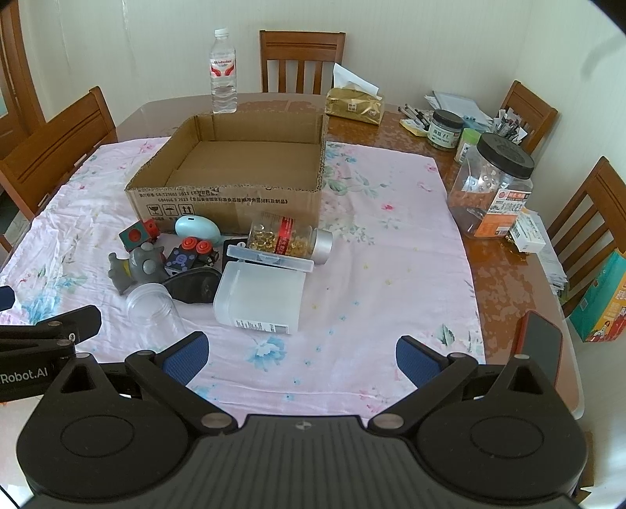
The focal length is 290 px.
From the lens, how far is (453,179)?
490 millimetres

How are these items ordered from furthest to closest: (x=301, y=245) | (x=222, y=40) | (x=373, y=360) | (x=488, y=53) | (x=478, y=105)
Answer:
1. (x=478, y=105)
2. (x=488, y=53)
3. (x=222, y=40)
4. (x=301, y=245)
5. (x=373, y=360)

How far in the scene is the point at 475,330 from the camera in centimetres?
29.6

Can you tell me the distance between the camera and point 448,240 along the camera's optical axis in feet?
1.256

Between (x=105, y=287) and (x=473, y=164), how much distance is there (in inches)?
20.93

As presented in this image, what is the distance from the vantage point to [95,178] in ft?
1.516

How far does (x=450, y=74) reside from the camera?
1.084 meters

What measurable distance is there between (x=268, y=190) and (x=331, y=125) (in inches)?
14.94

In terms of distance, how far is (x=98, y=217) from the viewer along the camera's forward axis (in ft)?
1.268

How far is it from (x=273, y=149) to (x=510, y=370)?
0.501 metres

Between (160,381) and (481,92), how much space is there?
68.19 inches

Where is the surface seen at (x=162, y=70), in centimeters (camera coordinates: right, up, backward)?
(-74.9, 105.3, -115.0)

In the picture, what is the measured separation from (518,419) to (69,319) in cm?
18.7

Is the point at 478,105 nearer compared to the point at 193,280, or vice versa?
the point at 193,280

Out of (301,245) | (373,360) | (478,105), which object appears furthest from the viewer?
(478,105)

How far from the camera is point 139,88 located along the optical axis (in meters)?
1.218

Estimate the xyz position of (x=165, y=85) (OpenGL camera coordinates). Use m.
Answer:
(-0.752, 0.995, -1.226)

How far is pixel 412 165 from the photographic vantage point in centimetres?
49.9

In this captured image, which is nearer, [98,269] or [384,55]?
[98,269]

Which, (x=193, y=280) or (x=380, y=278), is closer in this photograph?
(x=193, y=280)

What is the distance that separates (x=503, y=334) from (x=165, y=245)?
0.455 meters

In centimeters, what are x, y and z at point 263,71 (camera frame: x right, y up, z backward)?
(-18.5, 92.3, -113.3)

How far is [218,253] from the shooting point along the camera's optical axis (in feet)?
1.165
